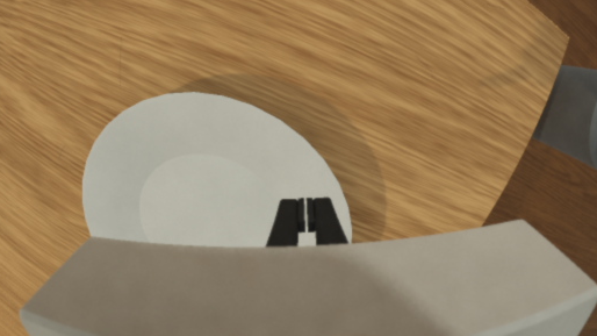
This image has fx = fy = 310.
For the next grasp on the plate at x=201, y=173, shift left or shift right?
left

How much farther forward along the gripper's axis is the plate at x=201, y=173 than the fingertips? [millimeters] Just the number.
90

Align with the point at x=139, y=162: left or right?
left

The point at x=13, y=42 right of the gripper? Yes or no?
No

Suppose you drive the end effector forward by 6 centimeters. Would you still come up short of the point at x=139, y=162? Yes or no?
Yes

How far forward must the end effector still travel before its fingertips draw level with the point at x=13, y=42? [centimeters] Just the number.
9.6

